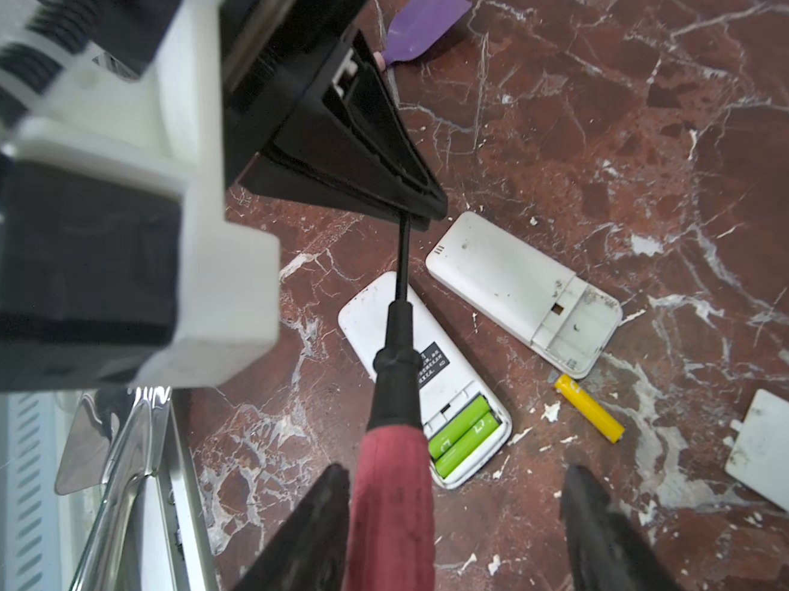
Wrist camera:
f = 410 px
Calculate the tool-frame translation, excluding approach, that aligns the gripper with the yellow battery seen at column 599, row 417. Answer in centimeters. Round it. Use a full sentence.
To center the yellow battery seen at column 599, row 417 on the tool axis, the gripper moves 9 centimeters to the right and 10 centimeters down.

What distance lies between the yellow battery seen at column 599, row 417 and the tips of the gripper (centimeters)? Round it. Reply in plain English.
Straight-line range from the fingertips to the yellow battery seen at column 599, row 417: 17 centimeters.

